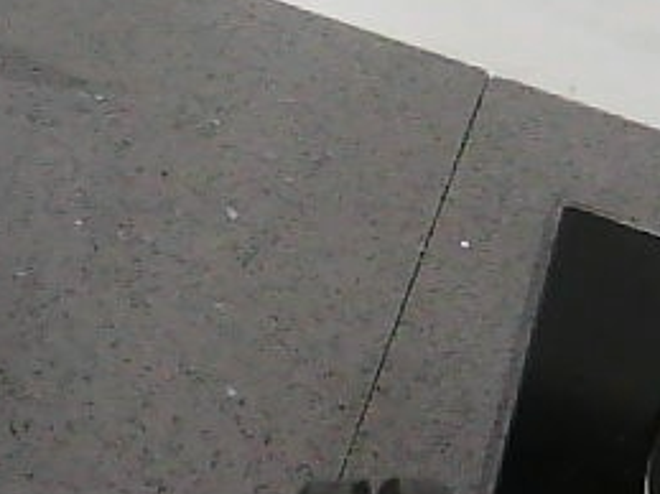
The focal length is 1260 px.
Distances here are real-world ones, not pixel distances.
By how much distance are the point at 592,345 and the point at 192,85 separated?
0.803ft

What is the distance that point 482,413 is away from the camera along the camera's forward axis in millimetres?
521

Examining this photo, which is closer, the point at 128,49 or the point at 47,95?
the point at 47,95

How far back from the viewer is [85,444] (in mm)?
472

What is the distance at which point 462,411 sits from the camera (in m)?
0.520

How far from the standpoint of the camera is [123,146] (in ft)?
1.991

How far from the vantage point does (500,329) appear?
0.560m

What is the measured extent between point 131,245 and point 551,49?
27.1 cm

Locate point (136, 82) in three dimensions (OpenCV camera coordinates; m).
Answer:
(-0.098, -0.083, 0.644)

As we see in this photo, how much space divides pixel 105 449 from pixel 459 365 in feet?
0.510

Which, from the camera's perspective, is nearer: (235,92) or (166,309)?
(166,309)

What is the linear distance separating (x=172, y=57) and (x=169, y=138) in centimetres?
6.9

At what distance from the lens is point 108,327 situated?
1.698 feet

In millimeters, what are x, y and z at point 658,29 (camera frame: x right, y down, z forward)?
(173, -116, 667)

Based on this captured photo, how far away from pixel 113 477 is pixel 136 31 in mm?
293

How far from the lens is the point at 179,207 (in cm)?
58.2

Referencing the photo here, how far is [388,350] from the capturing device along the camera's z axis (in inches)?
21.20

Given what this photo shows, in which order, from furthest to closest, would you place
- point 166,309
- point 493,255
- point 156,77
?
1. point 156,77
2. point 493,255
3. point 166,309

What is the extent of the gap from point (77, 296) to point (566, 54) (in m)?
0.312

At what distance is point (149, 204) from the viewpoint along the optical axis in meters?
0.578

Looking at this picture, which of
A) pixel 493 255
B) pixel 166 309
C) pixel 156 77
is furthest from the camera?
pixel 156 77

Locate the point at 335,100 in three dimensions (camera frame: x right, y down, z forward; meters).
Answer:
(0.002, -0.077, 0.665)
